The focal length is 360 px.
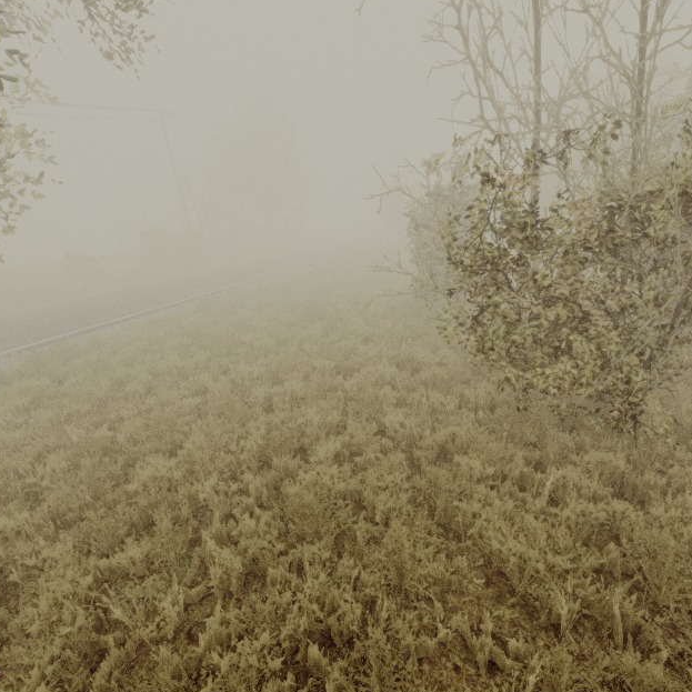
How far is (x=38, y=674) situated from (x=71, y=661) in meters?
0.22

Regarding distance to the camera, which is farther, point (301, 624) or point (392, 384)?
point (392, 384)

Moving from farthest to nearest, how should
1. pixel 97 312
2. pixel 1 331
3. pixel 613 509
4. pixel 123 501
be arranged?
pixel 97 312 > pixel 1 331 > pixel 123 501 > pixel 613 509

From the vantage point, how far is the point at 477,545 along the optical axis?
146 inches

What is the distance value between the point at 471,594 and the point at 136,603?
3.35 m

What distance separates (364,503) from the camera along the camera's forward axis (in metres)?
4.36

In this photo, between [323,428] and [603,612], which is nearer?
[603,612]

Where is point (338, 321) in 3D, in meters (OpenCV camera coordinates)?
(-0.27, -0.80, 11.57)

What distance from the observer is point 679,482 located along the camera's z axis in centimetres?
412

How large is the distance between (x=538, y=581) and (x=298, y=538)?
2.49 metres

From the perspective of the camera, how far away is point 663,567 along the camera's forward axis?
3.44 m

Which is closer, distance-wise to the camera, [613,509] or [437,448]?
[613,509]

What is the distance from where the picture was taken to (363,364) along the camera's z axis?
830 centimetres

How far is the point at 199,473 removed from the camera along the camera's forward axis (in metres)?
4.94

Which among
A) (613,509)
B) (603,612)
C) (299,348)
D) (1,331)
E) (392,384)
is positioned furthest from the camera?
(1,331)

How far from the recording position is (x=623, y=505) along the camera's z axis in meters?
3.81

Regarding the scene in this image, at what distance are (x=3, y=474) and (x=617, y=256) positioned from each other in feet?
29.2

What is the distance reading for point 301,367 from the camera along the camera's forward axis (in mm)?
8442

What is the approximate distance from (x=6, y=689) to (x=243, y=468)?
9.00ft
